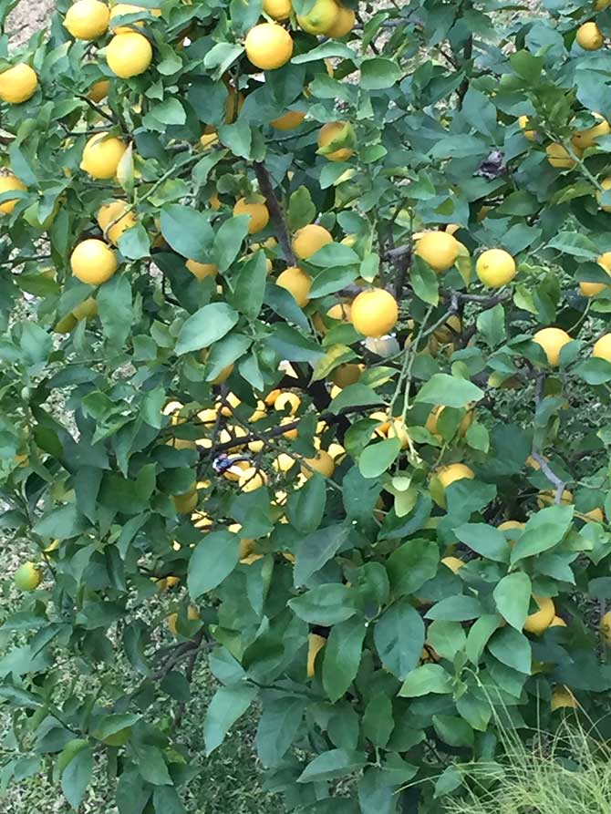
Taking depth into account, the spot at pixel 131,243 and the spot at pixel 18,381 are 0.8 feet apart.
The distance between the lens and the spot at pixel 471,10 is 8.9 feet.
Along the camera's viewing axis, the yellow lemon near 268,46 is 6.9 feet out.
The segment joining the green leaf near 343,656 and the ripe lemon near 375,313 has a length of 1.5 feet.
